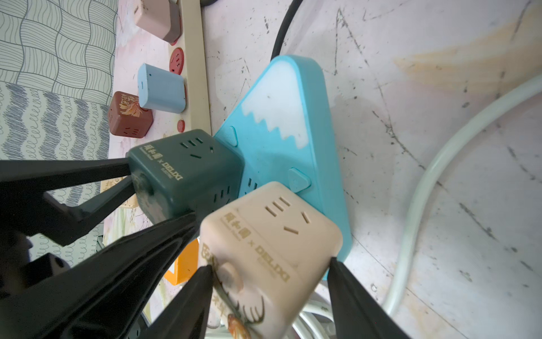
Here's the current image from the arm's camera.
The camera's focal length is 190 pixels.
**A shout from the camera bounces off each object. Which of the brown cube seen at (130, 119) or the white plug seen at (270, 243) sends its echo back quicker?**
The white plug

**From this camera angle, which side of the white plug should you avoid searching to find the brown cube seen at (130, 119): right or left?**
Right

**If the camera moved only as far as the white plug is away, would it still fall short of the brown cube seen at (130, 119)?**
Yes

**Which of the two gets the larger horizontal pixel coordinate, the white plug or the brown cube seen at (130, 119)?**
The white plug

